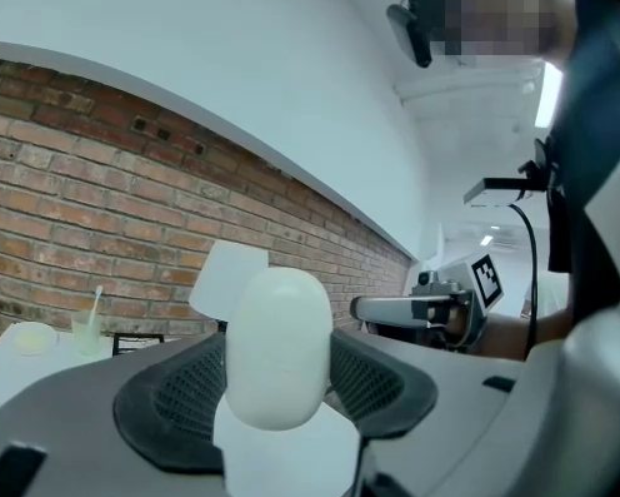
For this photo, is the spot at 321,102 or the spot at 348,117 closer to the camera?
spot at 321,102

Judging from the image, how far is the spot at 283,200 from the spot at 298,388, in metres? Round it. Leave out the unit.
0.74

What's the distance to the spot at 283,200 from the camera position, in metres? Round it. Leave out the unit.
0.77

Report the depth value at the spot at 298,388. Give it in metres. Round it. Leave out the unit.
0.08

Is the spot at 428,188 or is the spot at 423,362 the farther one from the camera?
spot at 428,188

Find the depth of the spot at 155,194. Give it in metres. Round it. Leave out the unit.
0.41

